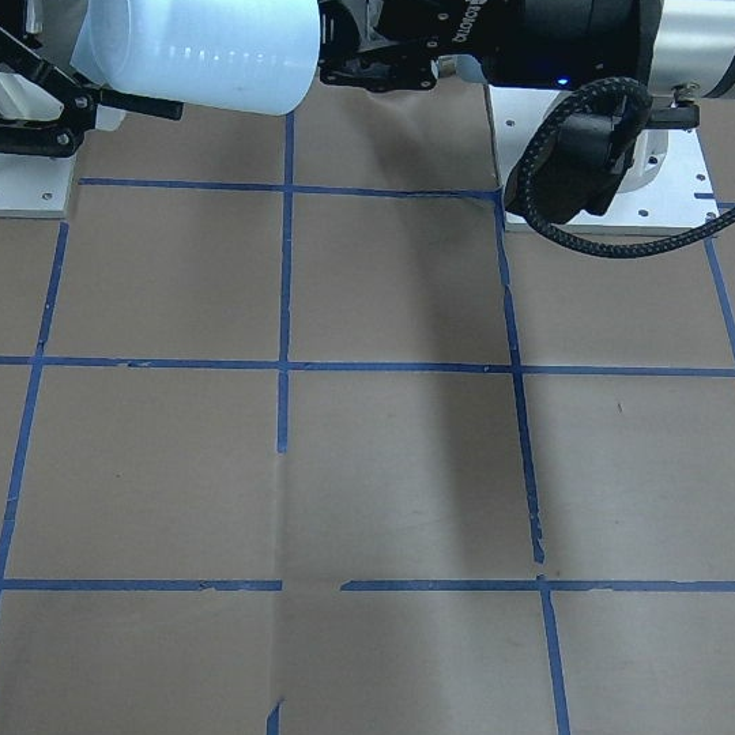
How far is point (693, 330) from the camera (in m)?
1.02
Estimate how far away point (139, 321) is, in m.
0.99
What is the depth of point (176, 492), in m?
0.90
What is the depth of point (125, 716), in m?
0.79
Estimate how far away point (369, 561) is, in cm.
86.7
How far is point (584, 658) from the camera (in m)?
0.83
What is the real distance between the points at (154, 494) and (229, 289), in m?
0.25
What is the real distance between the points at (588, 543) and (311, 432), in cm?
28.6
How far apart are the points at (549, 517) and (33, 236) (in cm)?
63.1
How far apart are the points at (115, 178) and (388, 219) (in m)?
0.32
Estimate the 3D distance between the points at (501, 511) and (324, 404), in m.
0.20
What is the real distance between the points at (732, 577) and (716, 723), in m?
0.14
